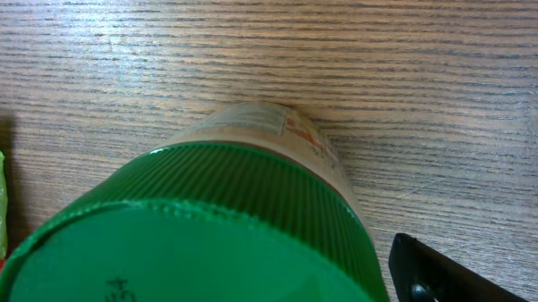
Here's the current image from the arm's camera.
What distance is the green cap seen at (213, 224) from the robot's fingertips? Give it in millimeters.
63 millimeters away.

